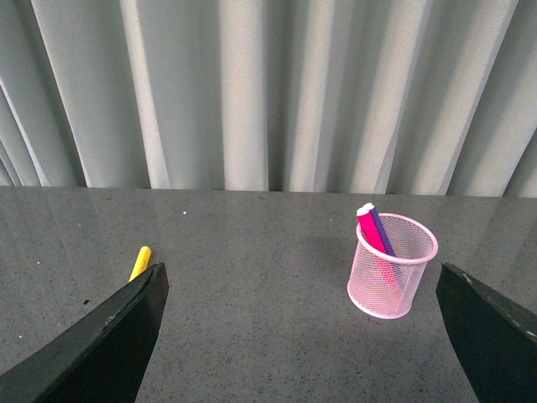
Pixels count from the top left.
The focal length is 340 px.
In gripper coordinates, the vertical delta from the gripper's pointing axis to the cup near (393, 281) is 18.7 centimetres down.
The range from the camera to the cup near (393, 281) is 36.8 centimetres.
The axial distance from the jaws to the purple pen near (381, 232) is 23.3 centimetres.
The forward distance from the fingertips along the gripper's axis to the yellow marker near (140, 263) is 27.9 centimetres.
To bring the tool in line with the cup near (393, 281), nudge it right.
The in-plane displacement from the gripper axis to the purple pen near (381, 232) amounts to 11.8 centimetres right and 14.4 centimetres down.
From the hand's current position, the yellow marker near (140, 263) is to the left.
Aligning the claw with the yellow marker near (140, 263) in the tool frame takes 18.3 centimetres left and 22.6 centimetres down.
